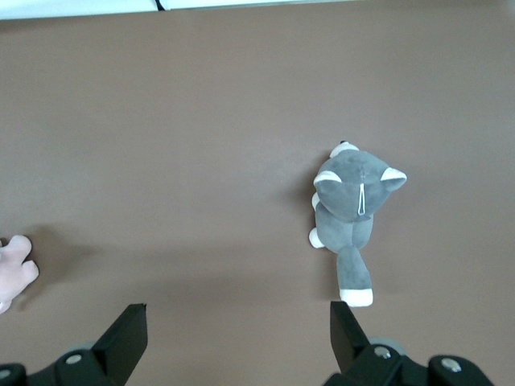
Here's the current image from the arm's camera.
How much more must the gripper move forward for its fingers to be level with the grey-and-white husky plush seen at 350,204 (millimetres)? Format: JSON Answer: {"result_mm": 314}
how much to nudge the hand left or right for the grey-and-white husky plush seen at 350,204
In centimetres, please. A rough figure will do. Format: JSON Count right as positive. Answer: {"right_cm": 15}
